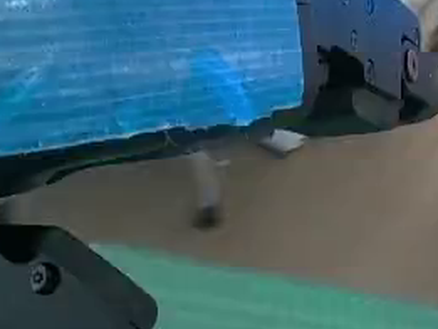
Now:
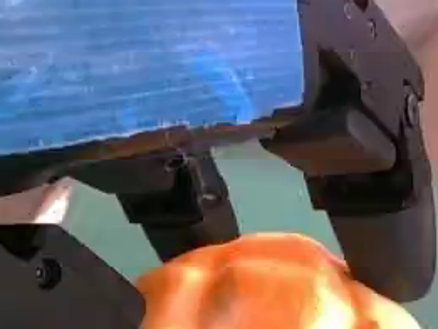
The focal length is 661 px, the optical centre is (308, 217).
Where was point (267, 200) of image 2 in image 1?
[254, 286]
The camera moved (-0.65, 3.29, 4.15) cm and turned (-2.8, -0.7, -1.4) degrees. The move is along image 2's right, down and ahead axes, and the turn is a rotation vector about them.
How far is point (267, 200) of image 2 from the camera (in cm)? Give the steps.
Same point in image 1: (254, 286)
Lens distortion: small
Without the rotation = (254, 286) rotated by (2.8, 0.7, 1.4) degrees = (261, 252)
Shift in y = 252 - 200 = 52 px
Pixels from centre = 252 - 217 = 35 px
Depth = (focal length · move down - pixels from centre · move ahead) / shift = (661 · 3.29 - 35 · 4.15) / 52 = (2174.69 - 145.25) / 52 = 2029.44 / 52 = 39.0 cm
